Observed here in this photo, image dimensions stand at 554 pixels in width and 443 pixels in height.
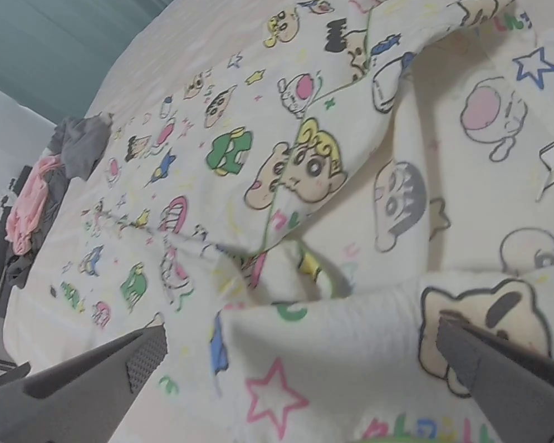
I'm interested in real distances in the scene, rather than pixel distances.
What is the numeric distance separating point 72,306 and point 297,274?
36.6 centimetres

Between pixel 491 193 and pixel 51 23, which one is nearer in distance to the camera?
pixel 491 193

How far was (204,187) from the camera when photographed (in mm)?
248

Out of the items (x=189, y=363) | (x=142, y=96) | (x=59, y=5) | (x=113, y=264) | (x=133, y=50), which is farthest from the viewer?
(x=59, y=5)

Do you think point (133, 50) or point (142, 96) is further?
point (133, 50)

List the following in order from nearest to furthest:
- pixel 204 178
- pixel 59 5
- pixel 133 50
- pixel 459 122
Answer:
pixel 459 122 < pixel 204 178 < pixel 133 50 < pixel 59 5

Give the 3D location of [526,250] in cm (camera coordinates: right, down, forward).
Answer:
(10.0, 1.4, 9.3)

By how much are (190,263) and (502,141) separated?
204 mm

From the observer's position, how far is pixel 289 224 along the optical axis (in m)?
0.15

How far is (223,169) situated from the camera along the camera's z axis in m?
0.24

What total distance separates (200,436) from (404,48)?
24.4cm

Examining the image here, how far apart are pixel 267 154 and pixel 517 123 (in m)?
0.16

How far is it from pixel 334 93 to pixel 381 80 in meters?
0.03

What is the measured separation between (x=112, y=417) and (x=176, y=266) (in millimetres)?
155

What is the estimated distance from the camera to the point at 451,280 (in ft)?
0.32

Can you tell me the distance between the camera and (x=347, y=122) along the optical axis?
0.14 m

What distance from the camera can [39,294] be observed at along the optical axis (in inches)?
20.79

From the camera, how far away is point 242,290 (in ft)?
0.50

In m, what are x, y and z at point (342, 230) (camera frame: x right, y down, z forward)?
(0.034, 0.005, 0.149)

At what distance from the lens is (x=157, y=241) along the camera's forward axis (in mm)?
245

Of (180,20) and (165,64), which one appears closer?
(165,64)

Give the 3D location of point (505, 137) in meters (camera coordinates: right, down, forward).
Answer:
(0.110, -0.038, 0.110)

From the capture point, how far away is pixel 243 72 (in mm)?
279
